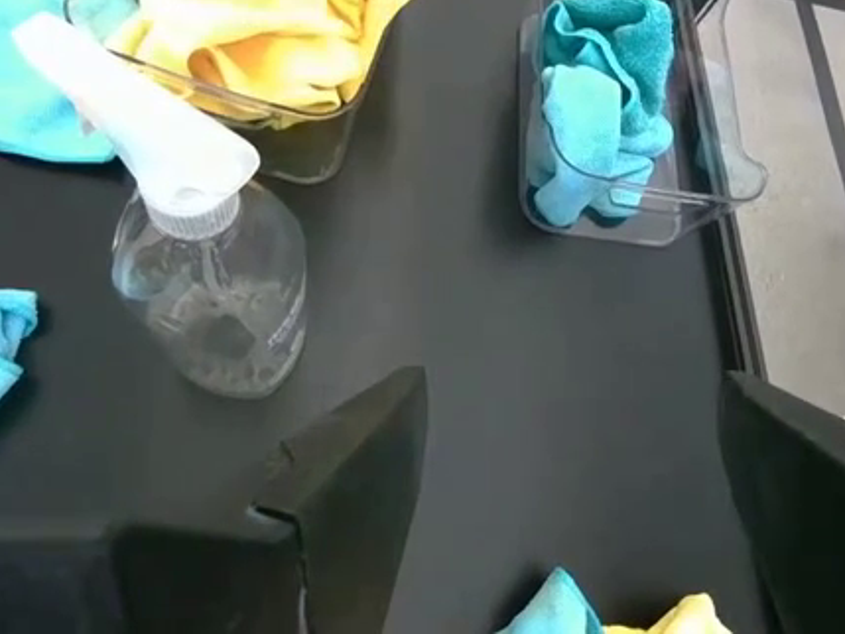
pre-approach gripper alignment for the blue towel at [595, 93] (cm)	4 right, 2 up
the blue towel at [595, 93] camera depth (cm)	44
